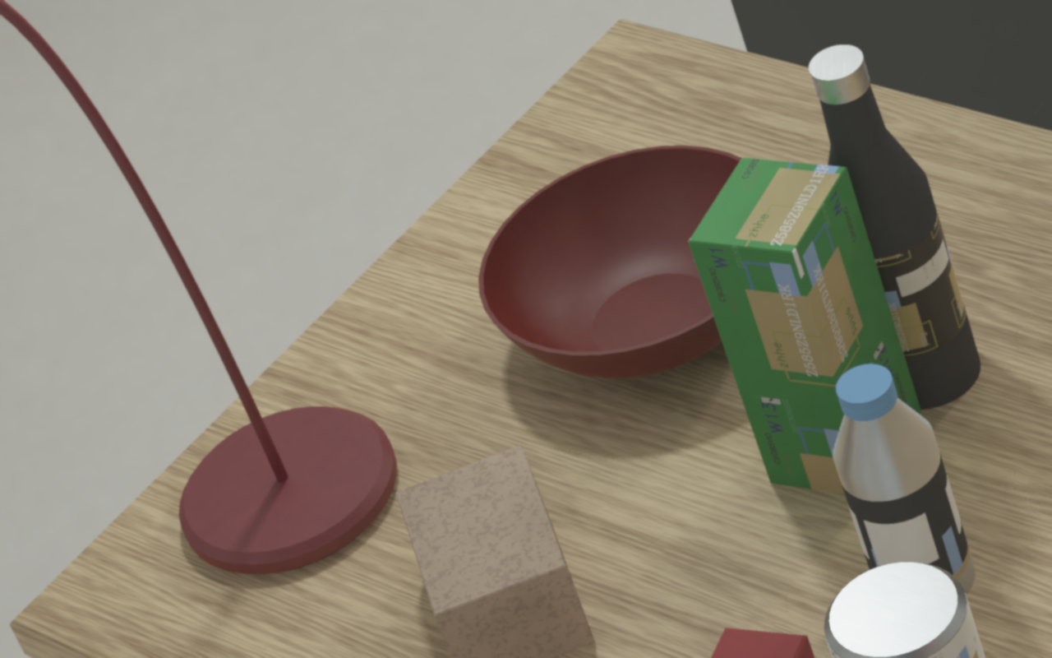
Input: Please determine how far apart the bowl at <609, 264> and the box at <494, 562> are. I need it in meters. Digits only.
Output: 0.31
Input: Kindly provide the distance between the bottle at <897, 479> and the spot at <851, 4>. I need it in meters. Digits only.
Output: 0.65
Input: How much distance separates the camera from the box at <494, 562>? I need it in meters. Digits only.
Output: 2.31
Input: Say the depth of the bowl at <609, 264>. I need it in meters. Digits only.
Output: 2.56
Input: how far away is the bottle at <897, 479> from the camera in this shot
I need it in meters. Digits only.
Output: 2.21
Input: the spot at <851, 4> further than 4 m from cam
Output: no
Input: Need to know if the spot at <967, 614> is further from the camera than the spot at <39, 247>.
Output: no
